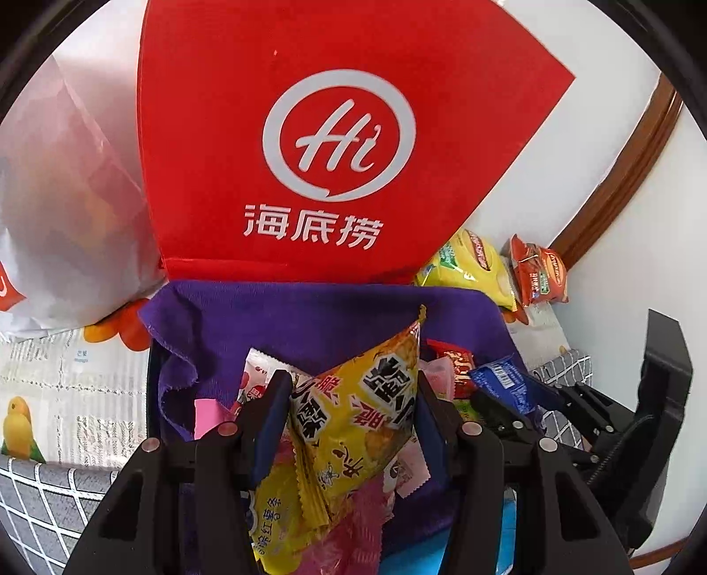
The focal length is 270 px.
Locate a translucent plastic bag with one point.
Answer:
(66,199)

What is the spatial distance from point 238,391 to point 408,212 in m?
0.18

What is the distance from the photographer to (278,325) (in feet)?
0.72

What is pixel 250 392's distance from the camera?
0.17 metres

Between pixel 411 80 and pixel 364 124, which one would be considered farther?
pixel 364 124

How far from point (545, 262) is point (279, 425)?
0.52 m

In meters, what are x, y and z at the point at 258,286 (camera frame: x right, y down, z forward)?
(-0.069, -0.016, 0.200)

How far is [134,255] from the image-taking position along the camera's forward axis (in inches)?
6.48

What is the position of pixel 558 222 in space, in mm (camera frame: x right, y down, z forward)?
(444, -179, 426)

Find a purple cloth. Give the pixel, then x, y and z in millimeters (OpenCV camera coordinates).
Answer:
[287,318], at (-50, 9, 222)

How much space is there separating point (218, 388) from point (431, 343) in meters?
0.20

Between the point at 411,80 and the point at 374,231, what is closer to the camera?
the point at 411,80

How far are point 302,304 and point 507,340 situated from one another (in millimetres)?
225

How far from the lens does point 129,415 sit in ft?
0.46

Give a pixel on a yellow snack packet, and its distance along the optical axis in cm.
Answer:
[363,407], 9.3 cm

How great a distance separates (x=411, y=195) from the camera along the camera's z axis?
0.543 ft

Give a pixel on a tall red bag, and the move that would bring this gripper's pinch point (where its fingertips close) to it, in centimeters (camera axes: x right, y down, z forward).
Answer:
(309, 154), offset (-2.1, -11.8, 0.0)

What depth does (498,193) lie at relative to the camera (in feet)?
1.11

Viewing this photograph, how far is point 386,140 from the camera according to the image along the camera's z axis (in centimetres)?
12.9

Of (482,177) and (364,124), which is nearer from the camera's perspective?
(364,124)

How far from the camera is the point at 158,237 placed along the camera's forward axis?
0.492 feet
